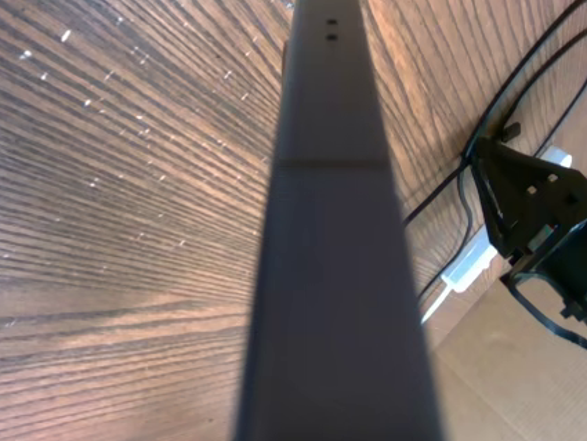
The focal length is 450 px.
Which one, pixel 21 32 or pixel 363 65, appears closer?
pixel 363 65

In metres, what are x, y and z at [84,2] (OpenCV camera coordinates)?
(-0.053, -0.056, 0.120)

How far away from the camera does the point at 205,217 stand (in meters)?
0.200

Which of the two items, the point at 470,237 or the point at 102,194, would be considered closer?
the point at 102,194

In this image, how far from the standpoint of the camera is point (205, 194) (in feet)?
0.625

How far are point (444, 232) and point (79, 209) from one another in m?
0.358

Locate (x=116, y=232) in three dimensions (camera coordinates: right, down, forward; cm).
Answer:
(-6.6, 0.5, 17.3)

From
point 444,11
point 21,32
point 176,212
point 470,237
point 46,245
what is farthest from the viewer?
point 470,237

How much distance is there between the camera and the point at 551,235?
0.282 metres

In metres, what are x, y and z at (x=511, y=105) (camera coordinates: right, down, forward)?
(0.175, -0.092, 0.347)

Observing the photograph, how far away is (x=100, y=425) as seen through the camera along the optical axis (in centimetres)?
24.9

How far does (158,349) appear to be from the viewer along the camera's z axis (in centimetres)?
23.9

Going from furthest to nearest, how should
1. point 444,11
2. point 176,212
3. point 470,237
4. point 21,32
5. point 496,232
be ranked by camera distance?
point 470,237 > point 496,232 > point 444,11 > point 176,212 > point 21,32

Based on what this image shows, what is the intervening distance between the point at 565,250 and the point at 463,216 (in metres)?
0.164

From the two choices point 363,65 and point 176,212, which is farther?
point 176,212

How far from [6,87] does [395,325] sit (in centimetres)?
12.1

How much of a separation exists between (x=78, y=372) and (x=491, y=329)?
84.4cm

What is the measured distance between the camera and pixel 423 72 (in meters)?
0.238

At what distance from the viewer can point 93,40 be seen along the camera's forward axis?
0.126m

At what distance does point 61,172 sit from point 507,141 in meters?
0.343

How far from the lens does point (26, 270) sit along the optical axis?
158 millimetres

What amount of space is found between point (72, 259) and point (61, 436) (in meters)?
0.121

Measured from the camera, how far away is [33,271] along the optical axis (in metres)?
0.161
